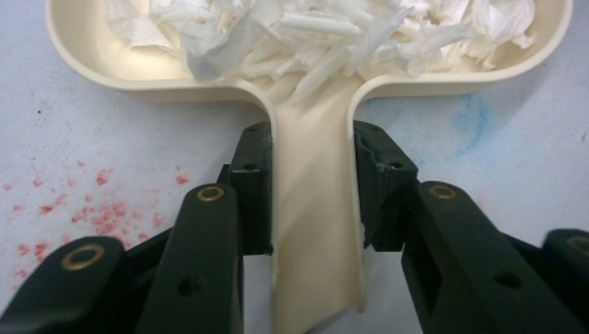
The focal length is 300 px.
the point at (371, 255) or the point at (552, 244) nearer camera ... the point at (552, 244)
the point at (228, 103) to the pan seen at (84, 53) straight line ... 51mm
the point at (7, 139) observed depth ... 123mm
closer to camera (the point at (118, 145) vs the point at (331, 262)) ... the point at (331, 262)
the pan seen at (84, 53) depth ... 103mm
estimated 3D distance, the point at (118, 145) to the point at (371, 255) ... 107mm
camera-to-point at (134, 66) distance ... 110mm
